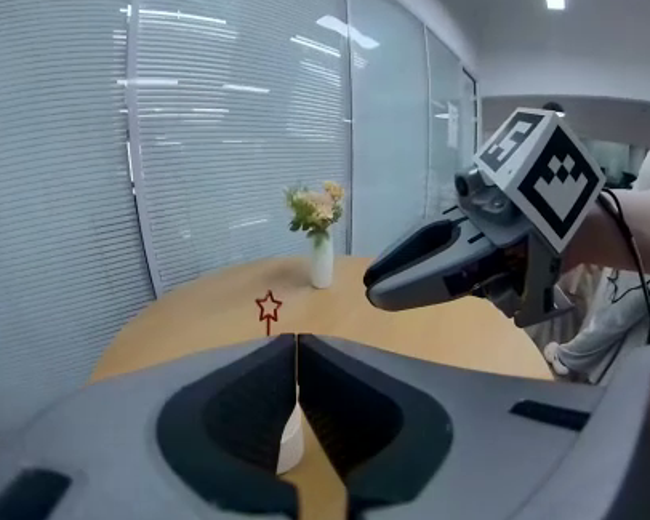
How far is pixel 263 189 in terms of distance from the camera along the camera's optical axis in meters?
0.99

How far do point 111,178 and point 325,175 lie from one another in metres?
0.96

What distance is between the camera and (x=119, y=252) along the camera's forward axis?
2.202 ft

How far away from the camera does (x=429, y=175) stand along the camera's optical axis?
6.734 ft

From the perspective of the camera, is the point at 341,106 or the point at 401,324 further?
the point at 341,106

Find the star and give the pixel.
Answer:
(269,309)

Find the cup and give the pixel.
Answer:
(288,437)

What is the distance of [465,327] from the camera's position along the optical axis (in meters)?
0.57

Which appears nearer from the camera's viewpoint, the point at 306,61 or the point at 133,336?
the point at 133,336

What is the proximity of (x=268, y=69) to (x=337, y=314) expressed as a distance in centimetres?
98.2

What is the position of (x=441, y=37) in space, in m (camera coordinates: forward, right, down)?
(1.652, 1.211, -2.067)

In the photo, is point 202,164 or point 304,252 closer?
point 202,164

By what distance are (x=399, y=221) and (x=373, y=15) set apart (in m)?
1.49

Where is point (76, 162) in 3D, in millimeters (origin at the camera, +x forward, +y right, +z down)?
(475, -765, -273)

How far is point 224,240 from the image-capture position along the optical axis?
94.4 centimetres

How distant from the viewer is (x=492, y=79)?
257.9 centimetres

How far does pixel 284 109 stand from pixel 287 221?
52.3cm

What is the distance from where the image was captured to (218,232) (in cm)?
91.2

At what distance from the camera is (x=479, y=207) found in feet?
0.58
